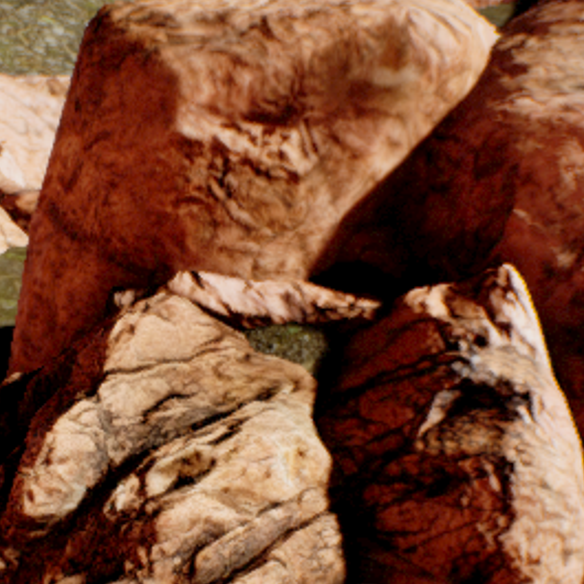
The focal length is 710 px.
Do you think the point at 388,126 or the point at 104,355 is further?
the point at 388,126

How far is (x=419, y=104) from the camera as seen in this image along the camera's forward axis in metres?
7.39

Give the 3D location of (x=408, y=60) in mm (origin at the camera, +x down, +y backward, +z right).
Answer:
(-1987, -7123, 938)

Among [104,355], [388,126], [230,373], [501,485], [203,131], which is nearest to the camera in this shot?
[501,485]

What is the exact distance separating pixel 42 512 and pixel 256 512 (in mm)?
1630

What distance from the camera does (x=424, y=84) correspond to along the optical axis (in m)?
7.33

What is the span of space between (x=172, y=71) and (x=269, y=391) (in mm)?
3087

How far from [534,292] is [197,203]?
306 centimetres

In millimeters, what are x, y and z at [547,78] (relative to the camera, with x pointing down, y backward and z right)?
(-1822, -7428, 2170)

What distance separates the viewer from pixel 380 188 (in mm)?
7476

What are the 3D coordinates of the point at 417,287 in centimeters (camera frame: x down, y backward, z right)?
(2, -733, 113)

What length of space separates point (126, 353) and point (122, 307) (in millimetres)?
856

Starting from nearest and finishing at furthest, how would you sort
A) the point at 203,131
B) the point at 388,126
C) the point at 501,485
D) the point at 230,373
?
the point at 501,485 < the point at 230,373 < the point at 203,131 < the point at 388,126

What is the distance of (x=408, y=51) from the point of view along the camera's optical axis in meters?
7.09

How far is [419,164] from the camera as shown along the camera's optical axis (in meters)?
7.59

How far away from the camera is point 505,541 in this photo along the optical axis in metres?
5.44

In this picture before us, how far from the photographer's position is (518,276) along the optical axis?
6878 mm

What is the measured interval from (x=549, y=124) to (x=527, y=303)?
1.57m

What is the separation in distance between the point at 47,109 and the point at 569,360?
99.1ft

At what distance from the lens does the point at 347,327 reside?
687 cm

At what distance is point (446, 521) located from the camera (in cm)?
558

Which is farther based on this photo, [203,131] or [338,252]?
[338,252]
